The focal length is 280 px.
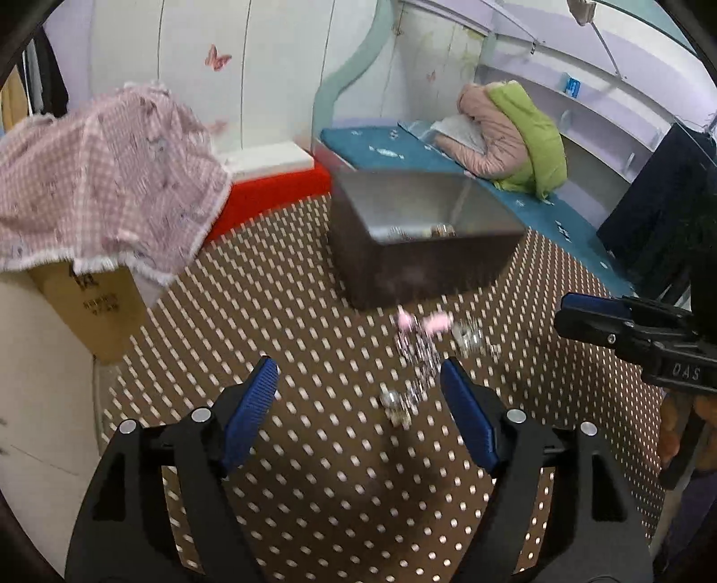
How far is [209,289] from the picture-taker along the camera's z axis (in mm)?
195

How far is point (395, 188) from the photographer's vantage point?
233 millimetres

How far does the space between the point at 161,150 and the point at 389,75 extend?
48.59 inches

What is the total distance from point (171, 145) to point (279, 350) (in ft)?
3.112

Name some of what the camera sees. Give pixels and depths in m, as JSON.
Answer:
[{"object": "metal tin", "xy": [421, 251], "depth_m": 0.167}]

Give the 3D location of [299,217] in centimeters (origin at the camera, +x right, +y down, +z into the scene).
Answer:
(-6.0, -7.3, 27.0)

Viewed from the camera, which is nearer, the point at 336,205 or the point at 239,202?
the point at 336,205

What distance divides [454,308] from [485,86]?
4.573ft

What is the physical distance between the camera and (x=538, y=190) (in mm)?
1086

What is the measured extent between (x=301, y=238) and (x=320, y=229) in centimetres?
2.3

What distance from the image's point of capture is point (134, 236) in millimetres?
469

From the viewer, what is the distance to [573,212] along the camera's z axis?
46.82 inches

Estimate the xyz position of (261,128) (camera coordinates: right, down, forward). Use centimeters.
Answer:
(-48.4, -79.2, 114.0)

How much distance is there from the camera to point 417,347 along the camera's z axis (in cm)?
18.4

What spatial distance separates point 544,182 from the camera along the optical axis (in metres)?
1.045

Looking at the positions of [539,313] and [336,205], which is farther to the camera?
[539,313]

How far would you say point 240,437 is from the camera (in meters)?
0.070

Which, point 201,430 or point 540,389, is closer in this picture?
point 201,430
